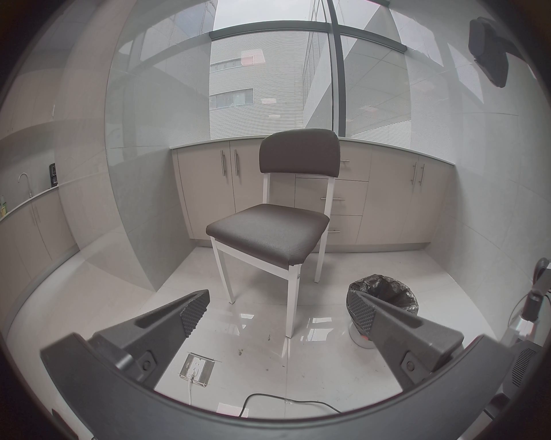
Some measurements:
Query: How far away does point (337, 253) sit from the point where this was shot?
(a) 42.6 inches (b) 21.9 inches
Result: a
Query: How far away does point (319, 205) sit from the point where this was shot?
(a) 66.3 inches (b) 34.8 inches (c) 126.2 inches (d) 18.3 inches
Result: b
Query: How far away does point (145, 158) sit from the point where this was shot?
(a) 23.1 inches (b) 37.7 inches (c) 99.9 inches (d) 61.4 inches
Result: a
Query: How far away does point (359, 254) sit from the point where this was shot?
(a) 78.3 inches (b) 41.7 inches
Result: b
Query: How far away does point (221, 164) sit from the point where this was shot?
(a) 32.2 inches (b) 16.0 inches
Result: a
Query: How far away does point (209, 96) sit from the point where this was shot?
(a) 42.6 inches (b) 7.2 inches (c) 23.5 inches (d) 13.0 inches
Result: a
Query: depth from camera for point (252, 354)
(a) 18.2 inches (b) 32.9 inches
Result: a
